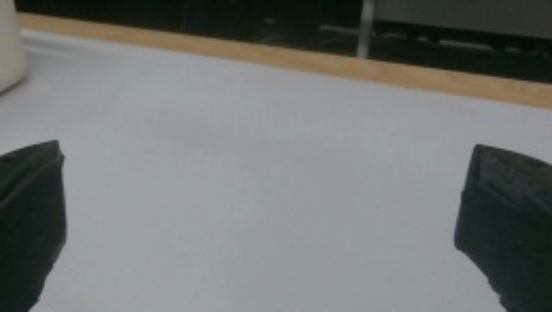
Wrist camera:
From the viewpoint of this photo, the surface at (109,119) is 369 mm away.
When the surface at (404,181) and the surface at (130,109) are compared by distance to the camera, the closer is the surface at (404,181).
The surface at (173,5) lies at roughly 1520 mm from the camera.
Between the surface at (328,158) and the surface at (476,115), the one that lies farther from the camera is the surface at (476,115).
The surface at (166,128) lies at roughly 362 mm from the camera.
